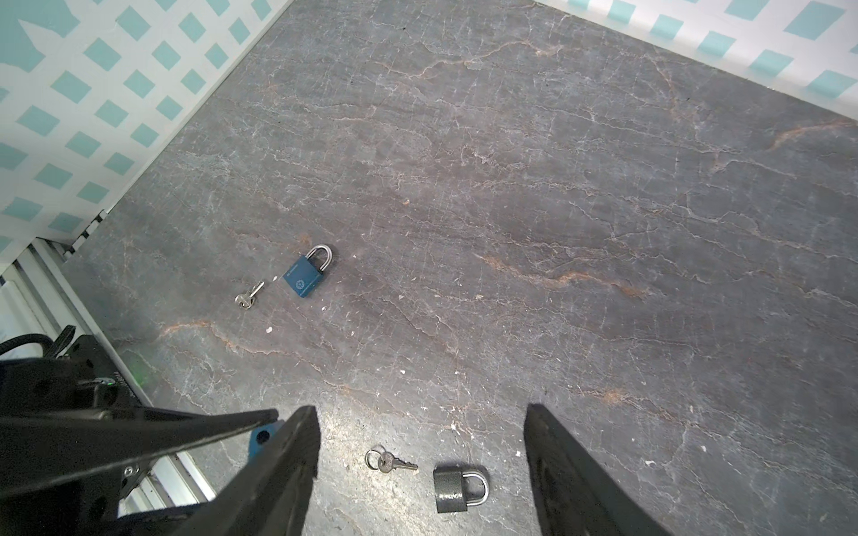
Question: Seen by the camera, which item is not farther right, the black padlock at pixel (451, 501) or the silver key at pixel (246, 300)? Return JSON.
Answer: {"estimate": "the silver key"}

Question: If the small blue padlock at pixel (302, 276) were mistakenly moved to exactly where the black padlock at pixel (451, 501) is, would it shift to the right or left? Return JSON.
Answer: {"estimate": "right"}

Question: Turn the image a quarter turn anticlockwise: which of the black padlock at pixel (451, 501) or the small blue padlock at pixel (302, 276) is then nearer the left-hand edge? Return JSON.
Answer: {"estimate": "the small blue padlock"}

